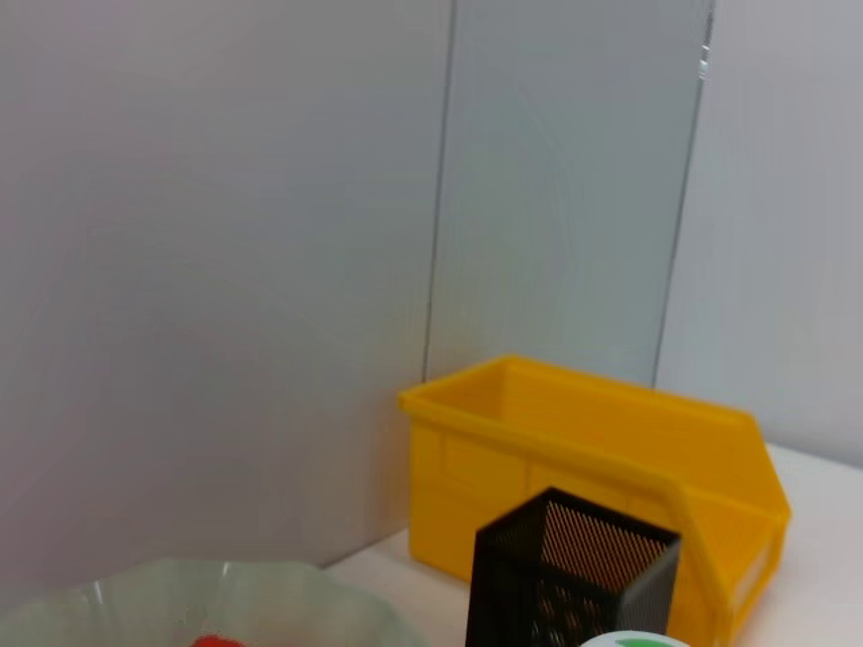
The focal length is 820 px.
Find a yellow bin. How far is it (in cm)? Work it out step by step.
Location: (510, 427)
Edges: (411, 453), (783, 546)
Size in the image = √((783 − 411)² + (546 − 453)²) = 383 px
True size ≈ 24.0 cm
Distance = focal length × true size ÷ size in the image = 820 × 24.0 ÷ 383 = 51.4 cm
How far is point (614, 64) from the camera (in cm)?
70.8
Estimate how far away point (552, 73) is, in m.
0.64
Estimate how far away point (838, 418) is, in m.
0.82
